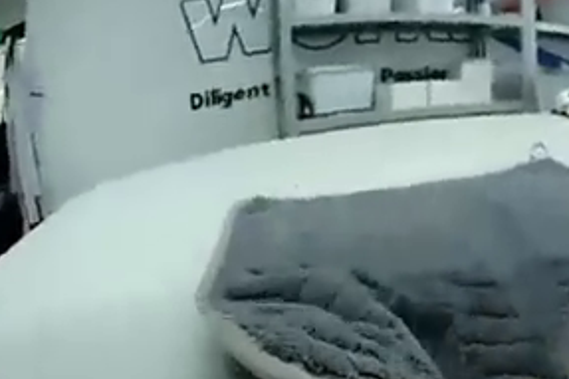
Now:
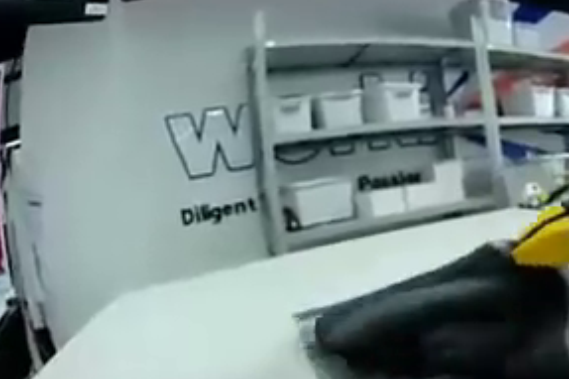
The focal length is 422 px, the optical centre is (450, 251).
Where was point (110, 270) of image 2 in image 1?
[112, 157]
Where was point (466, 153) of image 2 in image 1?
[498, 56]
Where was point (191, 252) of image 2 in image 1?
[197, 135]
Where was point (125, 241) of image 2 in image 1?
[130, 126]
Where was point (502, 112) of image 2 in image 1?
[541, 18]
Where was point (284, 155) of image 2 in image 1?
[304, 40]
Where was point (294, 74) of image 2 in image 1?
out of view
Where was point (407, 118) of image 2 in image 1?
[439, 11]
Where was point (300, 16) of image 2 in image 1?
out of view
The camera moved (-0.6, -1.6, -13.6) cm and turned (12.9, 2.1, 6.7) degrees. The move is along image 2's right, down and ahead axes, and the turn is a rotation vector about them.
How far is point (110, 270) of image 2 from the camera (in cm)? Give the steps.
Same point in image 1: (112, 157)
Lens distortion: too large to triangulate
Depth ≈ 204.1 cm
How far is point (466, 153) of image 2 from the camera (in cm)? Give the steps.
Same point in image 1: (498, 56)
Lens distortion: too large to triangulate
Depth ≈ 341.7 cm
